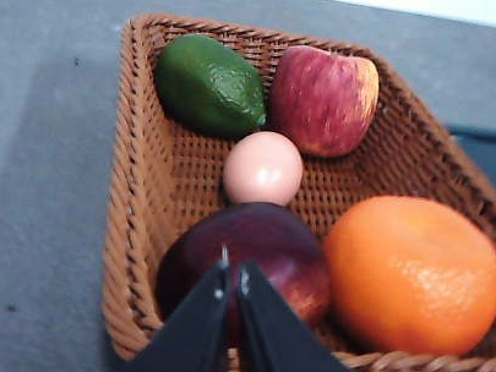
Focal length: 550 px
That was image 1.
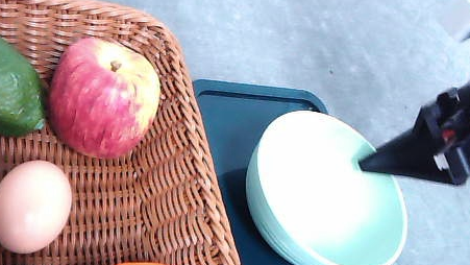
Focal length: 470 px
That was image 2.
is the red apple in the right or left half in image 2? left
